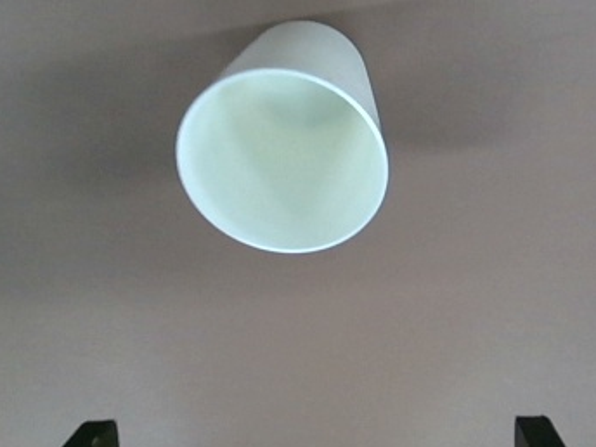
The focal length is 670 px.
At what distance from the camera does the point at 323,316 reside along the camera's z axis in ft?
1.27

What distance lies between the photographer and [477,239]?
1.136 feet

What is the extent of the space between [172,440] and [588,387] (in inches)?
10.72

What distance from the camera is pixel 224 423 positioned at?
451 mm

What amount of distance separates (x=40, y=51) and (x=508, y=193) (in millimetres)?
231

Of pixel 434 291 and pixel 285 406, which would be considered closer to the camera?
pixel 434 291

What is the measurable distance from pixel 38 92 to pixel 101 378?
19.4cm

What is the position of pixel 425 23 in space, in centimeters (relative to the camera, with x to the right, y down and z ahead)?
(5.5, -8.7, 28.2)

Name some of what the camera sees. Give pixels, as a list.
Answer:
- cup [283, 160]

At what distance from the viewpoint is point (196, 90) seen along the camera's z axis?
314mm

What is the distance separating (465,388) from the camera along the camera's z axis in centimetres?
41.2

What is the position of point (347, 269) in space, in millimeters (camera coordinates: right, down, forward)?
(27, 25, 366)

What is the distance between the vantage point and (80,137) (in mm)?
335

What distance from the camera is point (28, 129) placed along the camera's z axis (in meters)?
0.34

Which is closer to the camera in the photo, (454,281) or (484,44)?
(484,44)

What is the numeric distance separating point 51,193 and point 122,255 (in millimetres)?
50

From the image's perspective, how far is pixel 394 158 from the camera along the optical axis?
0.32 metres

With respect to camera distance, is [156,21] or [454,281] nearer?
[156,21]
